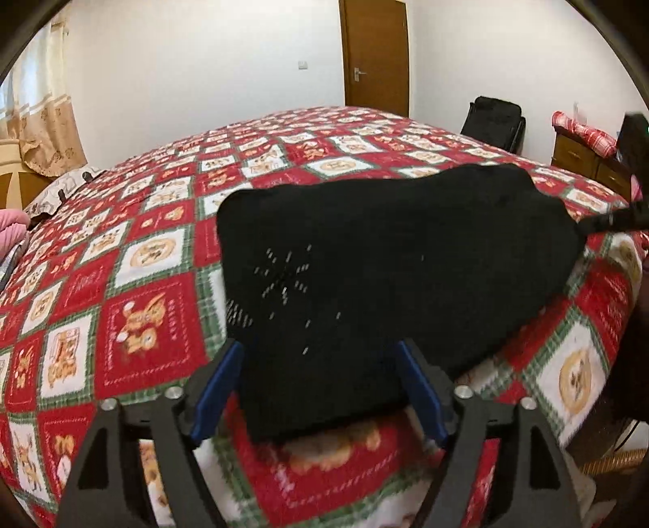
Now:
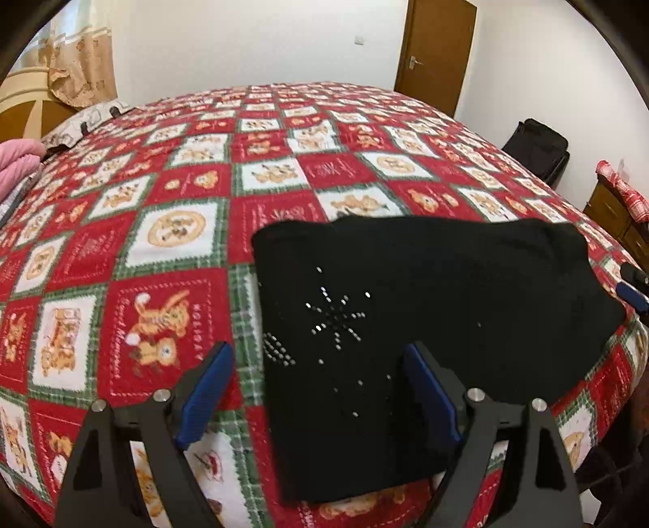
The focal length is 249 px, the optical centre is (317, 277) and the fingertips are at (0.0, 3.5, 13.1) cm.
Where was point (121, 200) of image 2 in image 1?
[105, 244]
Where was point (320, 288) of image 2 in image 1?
[266, 250]
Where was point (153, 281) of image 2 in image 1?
[136, 292]
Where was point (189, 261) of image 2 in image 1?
[163, 272]
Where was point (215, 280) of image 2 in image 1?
[185, 280]
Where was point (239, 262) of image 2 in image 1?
[203, 265]
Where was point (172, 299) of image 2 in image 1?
[152, 301]
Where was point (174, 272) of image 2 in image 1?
[152, 282]
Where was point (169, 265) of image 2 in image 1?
[148, 278]
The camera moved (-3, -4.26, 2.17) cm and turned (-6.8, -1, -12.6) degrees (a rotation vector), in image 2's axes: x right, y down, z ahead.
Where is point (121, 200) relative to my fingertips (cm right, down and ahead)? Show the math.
Same point in image 1: (105, 244)
Lens distortion: too large to triangulate
Depth by eye ≈ 20.9 cm
Right of the camera ≈ -22.5 cm
Down from the camera ≈ -8.8 cm
From the fingertips = (right, down, depth) - fingertips = (-22.5, -8.8, 20.9) - (0.0, 3.5, 13.1) = (-22.5, -12.3, 7.8) cm
Is that point where the fingertips would close? no
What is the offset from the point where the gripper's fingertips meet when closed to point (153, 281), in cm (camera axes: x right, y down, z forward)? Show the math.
Same point in image 1: (136, 292)
Lens distortion: too large to triangulate
Depth by eye ≈ 14.6 cm
Right of the camera ≈ -11.4 cm
Down from the camera ≈ 0.3 cm
From the fingertips = (right, down, depth) - fingertips = (-11.4, 0.3, 14.6) - (0.0, 3.5, 13.1) = (-11.4, -3.2, 1.5) cm
Is that point where the fingertips would close? no
